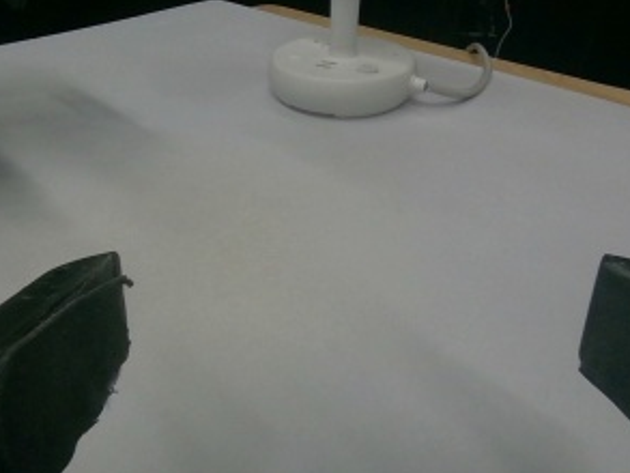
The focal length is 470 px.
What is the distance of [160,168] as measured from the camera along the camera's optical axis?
0.960 ft

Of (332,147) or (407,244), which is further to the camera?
(332,147)

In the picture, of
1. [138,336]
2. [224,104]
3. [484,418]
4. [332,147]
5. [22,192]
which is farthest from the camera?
[224,104]

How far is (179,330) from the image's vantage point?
192 mm

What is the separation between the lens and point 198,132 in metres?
0.331

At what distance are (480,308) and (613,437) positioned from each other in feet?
0.216

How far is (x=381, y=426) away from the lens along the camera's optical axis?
160mm

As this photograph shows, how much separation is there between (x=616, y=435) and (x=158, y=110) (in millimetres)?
343

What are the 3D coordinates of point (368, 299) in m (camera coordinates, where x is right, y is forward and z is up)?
(0.024, 0.208, -0.028)

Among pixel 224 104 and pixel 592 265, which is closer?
pixel 592 265

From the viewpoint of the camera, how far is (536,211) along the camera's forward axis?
0.863 feet

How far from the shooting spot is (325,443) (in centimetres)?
15.5

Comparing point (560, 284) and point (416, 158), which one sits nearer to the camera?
point (560, 284)

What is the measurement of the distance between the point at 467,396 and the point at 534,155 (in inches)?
7.96

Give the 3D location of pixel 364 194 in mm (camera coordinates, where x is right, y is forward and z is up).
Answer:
(29, 273, 24)

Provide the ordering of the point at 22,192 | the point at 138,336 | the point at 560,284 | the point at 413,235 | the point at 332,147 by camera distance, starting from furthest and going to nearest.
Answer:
the point at 332,147 → the point at 22,192 → the point at 413,235 → the point at 560,284 → the point at 138,336

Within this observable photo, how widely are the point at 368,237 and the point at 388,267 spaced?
0.024 m

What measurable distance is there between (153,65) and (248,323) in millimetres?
333

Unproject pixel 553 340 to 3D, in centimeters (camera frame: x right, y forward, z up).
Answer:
(9.7, 19.1, -4.3)

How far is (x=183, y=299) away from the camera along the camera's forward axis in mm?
205

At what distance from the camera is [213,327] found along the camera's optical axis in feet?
0.635

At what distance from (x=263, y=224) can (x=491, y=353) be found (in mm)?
128

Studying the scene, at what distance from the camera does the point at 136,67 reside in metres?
0.431
